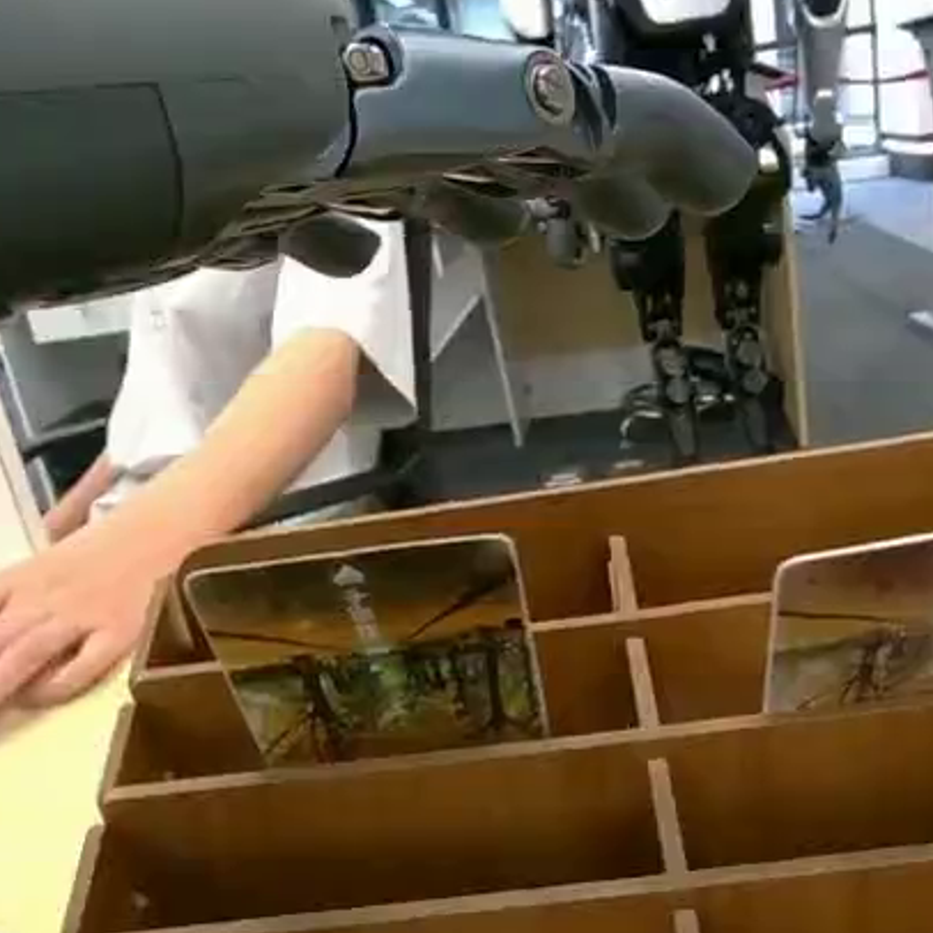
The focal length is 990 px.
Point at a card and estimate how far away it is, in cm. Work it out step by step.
Pixel: (368, 640)
Opposite edges: (226, 670), (527, 633)
Size in pixels = √((527 − 226)² + (670 − 633)²) = 303 px
Actual size ≈ 5.3 cm
Depth = focal length × actual size ÷ size in pixels = 990 × 5.3 ÷ 303 = 17.3 cm
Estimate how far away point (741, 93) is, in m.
1.855
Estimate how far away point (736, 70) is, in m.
1.869
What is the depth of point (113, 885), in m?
0.174
